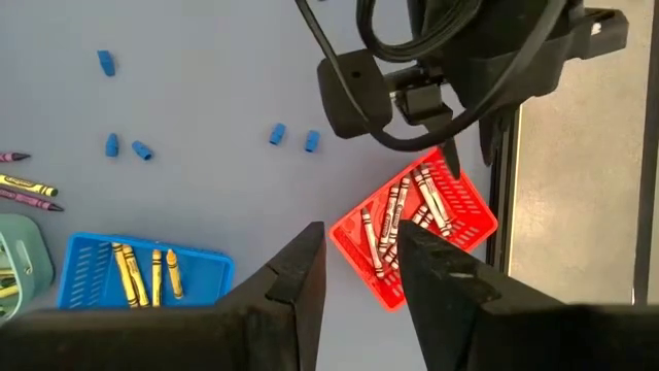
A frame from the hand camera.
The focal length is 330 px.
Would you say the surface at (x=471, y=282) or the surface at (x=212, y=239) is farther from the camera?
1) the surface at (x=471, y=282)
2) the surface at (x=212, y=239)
2) the surface at (x=212, y=239)
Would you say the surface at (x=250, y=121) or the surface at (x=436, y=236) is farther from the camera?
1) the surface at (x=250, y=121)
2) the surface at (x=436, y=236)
1) the surface at (x=250, y=121)
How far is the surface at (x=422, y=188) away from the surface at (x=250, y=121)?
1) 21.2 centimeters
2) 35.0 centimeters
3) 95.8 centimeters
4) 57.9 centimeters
1) 21.2 centimeters
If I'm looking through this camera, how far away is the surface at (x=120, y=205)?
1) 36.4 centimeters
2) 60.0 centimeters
1) 36.4 centimeters
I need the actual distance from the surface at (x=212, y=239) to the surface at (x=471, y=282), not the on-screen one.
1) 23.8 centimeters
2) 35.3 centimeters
2) 35.3 centimeters
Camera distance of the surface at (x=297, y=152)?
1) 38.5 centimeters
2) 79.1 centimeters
1) 38.5 centimeters
